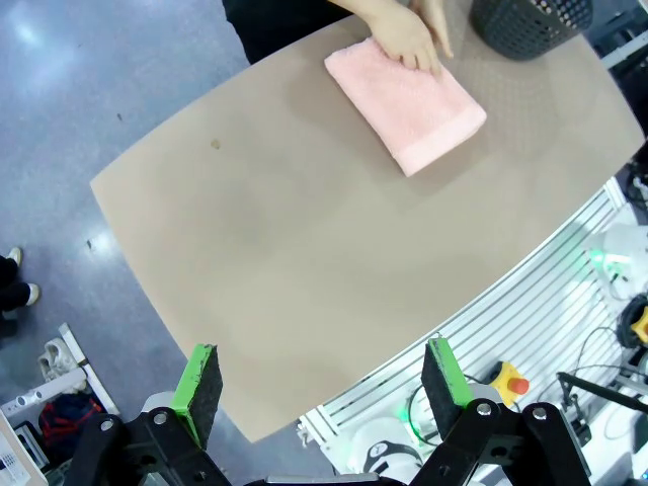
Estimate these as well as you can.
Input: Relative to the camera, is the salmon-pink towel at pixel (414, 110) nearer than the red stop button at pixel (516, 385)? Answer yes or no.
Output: Yes.
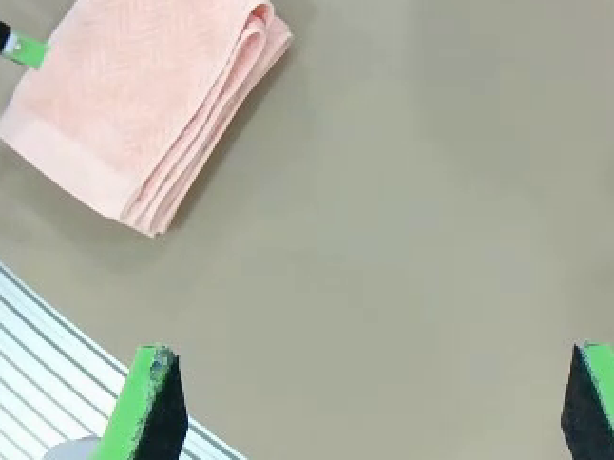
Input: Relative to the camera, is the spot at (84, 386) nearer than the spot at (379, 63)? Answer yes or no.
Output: No.
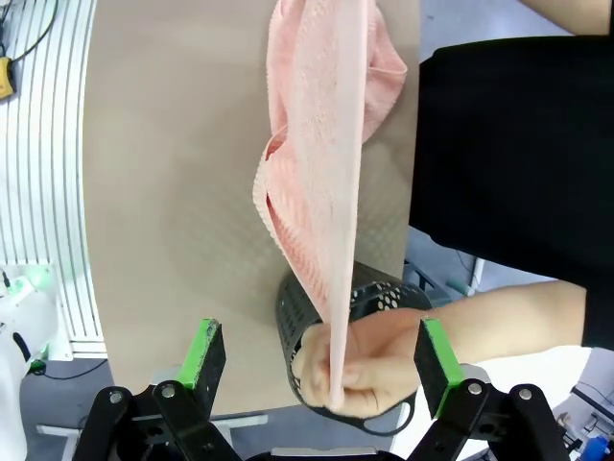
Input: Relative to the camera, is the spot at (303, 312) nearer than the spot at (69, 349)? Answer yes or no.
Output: Yes.
